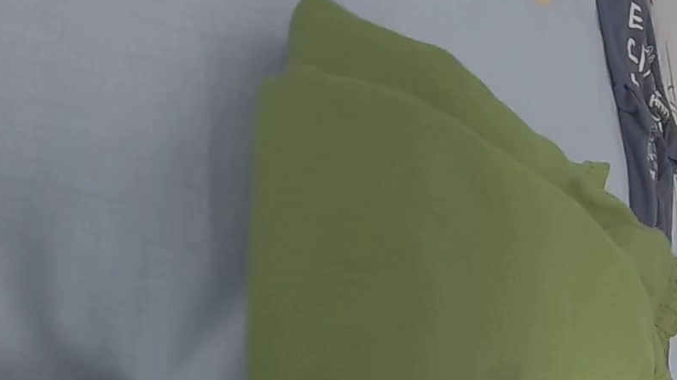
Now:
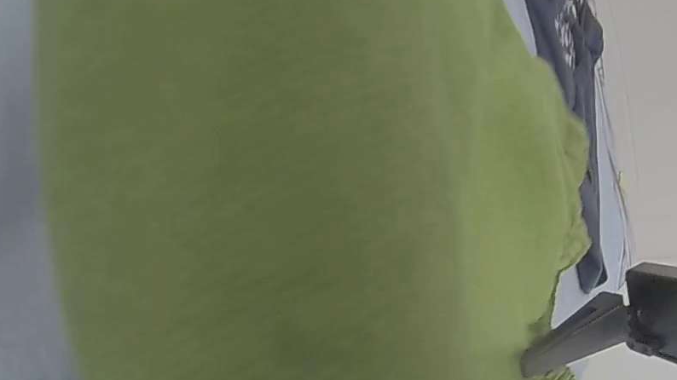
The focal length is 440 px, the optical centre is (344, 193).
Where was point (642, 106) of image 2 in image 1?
out of view
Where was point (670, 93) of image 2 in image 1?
out of view
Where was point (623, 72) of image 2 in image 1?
out of view
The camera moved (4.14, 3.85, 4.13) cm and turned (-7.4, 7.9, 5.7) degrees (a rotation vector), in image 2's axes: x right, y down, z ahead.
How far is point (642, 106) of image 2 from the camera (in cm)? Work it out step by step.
Match in image 1: out of view, so can't triangulate
Depth by eye ~ 70.7 cm
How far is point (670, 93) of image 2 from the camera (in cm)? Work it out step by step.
Match in image 1: out of view, so can't triangulate
Depth by eye ~ 67.2 cm
